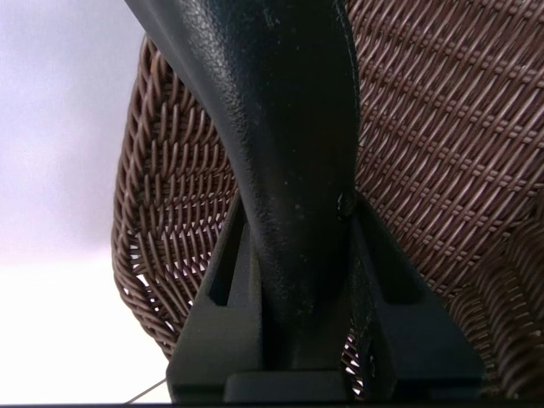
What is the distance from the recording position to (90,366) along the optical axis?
0.306 m

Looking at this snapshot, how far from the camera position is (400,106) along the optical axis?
189mm

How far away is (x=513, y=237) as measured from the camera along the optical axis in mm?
164

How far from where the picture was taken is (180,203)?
212 millimetres

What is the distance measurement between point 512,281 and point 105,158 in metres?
0.206

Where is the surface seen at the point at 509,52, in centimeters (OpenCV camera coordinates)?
(10.2, -6.5, 15.7)

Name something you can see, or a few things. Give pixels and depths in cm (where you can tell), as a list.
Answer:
- long black soft pouch (295, 113)
- dark brown wicker basket (454, 131): 17.5 cm

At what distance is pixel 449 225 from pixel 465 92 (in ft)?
0.210

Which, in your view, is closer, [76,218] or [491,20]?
[491,20]

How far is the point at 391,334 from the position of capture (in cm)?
7.3

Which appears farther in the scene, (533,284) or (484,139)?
(484,139)

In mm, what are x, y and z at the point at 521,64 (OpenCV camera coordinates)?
(107, -59, 155)

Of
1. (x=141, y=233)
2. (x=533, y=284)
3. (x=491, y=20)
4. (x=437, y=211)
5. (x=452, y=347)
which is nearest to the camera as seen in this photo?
(x=452, y=347)

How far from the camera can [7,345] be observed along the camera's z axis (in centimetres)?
24.2

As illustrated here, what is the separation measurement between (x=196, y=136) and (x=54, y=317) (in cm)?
17.2

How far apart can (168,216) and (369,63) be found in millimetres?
140

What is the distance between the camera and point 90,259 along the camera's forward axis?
0.785 ft

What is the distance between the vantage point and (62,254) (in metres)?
0.224
